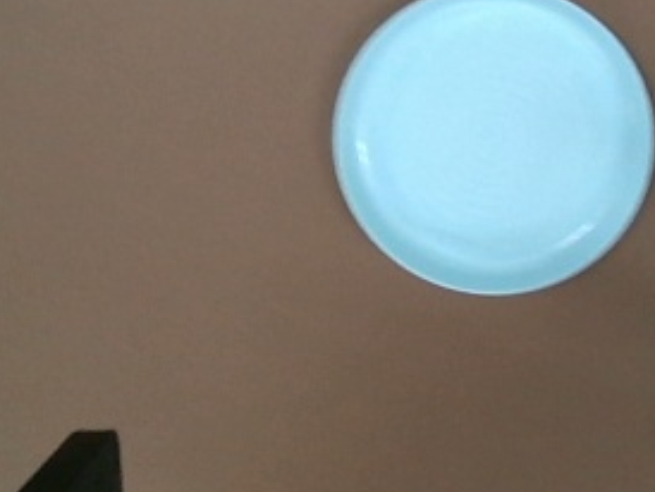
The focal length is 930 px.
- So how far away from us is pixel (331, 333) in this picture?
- Approximately 60.3 cm.
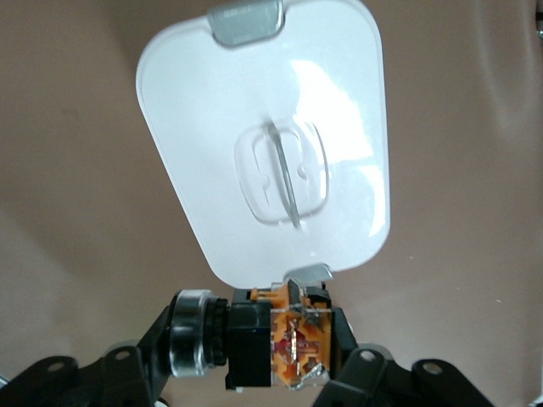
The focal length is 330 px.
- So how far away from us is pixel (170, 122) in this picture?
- Approximately 31.8 cm.
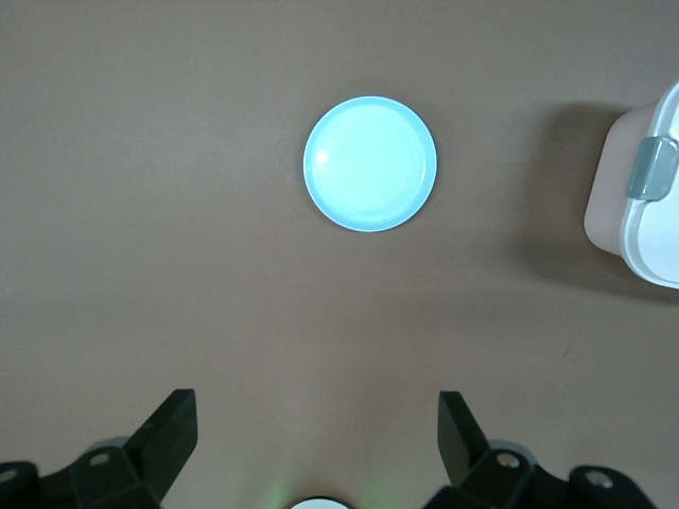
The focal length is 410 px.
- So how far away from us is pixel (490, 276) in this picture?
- Approximately 61.0 cm.
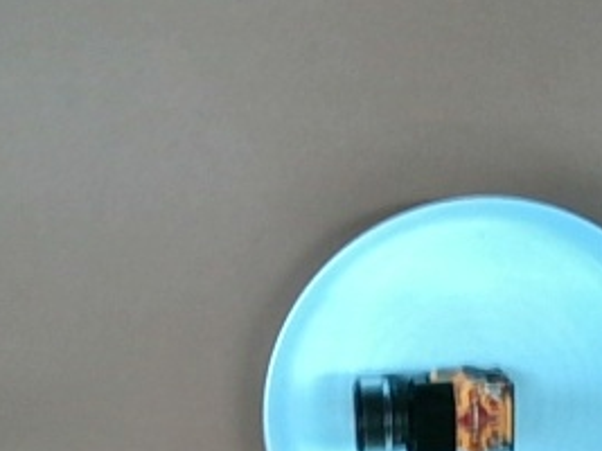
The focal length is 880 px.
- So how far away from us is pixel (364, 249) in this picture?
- Approximately 36.4 cm.
